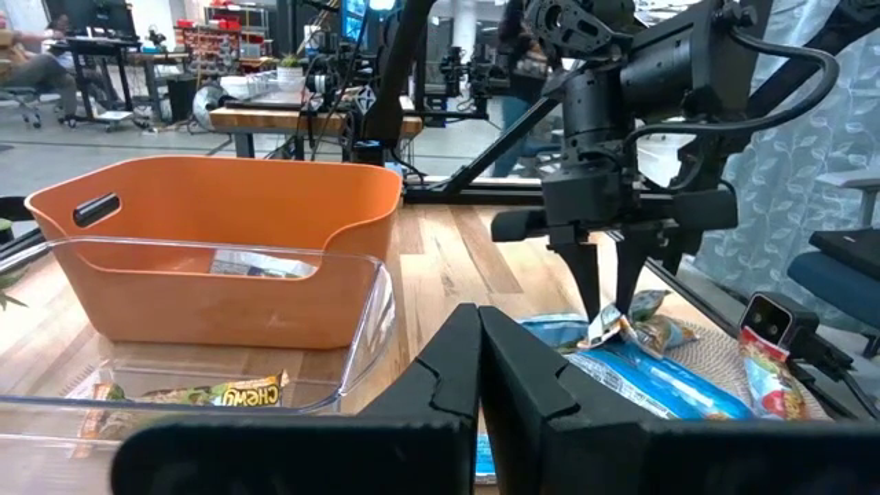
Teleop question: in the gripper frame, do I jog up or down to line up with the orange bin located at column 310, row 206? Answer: down
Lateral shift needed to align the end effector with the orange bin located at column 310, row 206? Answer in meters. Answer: left: 0.165 m
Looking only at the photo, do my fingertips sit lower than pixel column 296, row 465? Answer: no
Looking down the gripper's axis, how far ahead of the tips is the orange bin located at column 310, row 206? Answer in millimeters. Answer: 400 mm
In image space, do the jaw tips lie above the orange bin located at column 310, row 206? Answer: no
